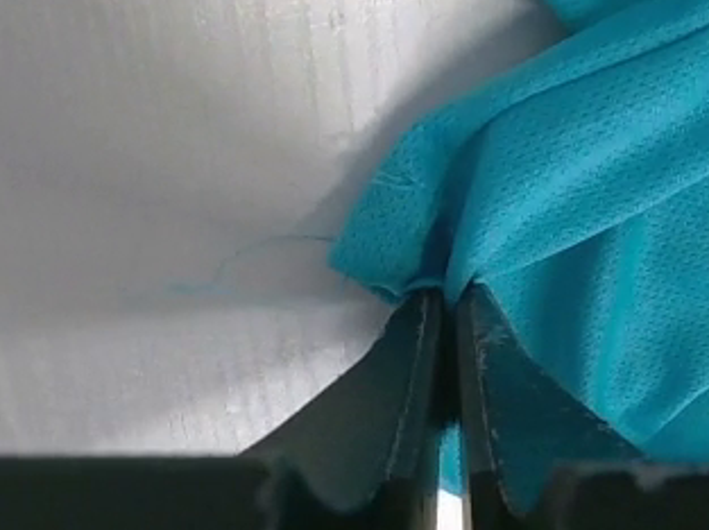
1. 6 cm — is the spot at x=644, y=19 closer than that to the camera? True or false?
false
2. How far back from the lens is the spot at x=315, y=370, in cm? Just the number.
15.6
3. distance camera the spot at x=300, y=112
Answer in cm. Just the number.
13.5
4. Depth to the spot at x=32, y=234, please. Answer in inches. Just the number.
5.1
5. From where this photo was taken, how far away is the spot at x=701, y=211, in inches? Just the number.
5.9
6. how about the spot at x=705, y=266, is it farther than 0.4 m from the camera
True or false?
false
